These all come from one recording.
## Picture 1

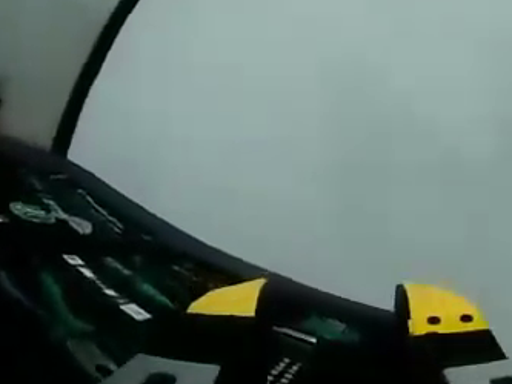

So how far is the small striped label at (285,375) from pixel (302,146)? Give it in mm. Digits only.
508
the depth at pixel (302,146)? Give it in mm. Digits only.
649
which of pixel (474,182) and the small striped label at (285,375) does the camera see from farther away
pixel (474,182)
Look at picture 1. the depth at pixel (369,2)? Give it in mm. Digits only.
623
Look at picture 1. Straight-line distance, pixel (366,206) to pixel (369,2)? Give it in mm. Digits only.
472
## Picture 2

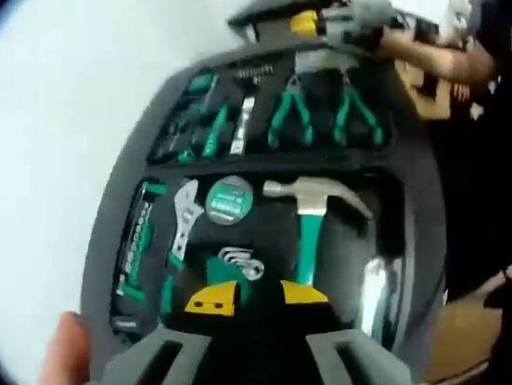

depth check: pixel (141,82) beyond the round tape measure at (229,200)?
yes
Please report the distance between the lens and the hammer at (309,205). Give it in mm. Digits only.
177
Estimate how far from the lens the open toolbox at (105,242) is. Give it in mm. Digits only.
319
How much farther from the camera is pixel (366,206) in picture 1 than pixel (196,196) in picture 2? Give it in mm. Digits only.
352
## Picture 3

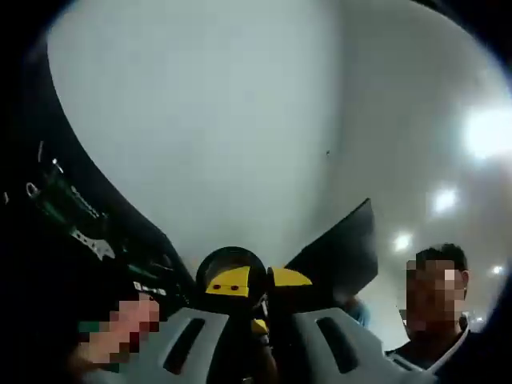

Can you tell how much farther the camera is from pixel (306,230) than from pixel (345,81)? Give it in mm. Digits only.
1045
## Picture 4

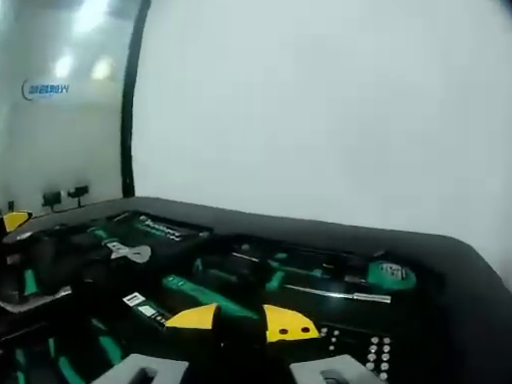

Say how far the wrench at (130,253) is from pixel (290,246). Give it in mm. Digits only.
210
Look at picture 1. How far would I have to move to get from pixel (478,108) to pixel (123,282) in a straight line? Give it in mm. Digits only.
633
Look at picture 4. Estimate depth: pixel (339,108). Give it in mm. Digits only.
443
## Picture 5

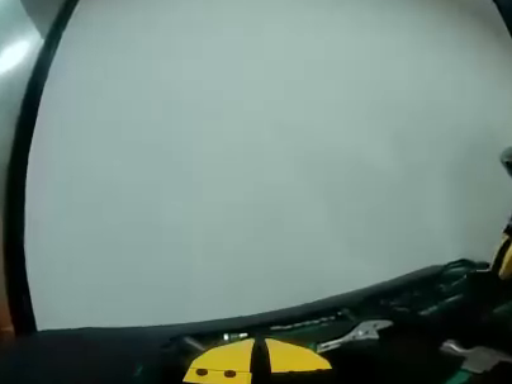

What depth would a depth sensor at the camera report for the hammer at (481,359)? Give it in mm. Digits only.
111
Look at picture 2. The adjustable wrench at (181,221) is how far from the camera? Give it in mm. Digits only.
223
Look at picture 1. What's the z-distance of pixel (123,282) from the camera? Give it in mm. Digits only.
264
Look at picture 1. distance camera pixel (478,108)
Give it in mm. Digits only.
499
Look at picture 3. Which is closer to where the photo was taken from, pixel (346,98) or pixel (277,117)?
pixel (277,117)
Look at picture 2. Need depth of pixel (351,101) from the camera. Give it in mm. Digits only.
211
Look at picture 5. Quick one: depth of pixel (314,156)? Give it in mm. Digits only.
729
